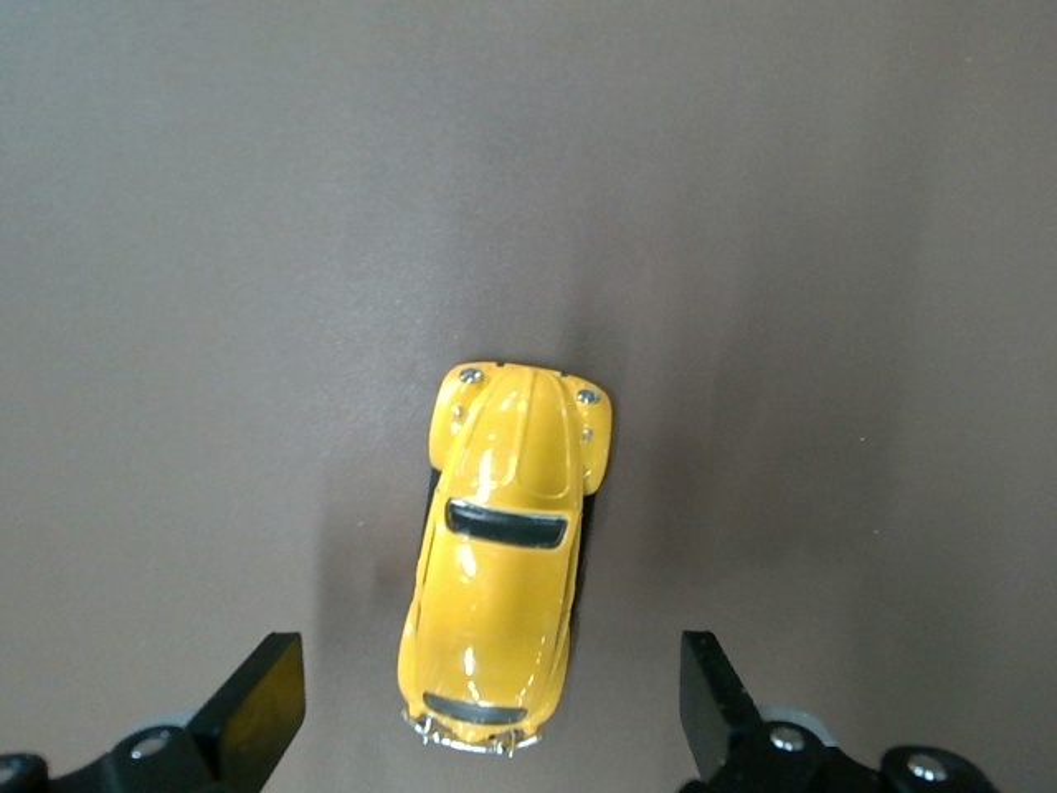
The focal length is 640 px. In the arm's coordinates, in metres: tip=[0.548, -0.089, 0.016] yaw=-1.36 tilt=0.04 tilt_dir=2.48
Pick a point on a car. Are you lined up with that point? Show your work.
Car: at (504, 554)
Spot straight below the gripper: (493, 645)
Offset right in the image: about 0.005 m
Offset up in the image: about 0.027 m
Image right, in the arm's axes = (cos(yaw), sin(yaw)) = (cos(-1.36), sin(-1.36)) = (0.209, -0.978)
Image up, in the arm's axes = (-sin(yaw), cos(yaw)) = (0.978, 0.209)
Move = offset right * image right + offset up * image up = 0.005 * (0.209, -0.978) + 0.027 * (0.978, 0.209) = (0.027, 0.001) m
New position = tip + move = (0.548, -0.089) + (0.027, 0.001) = (0.575, -0.088) m
Distance to move = sqrt(0.027^2 + 0.001^2) = 0.027 m
Lined up (within 0.02 m)? 0.027 >= 0.02, so no
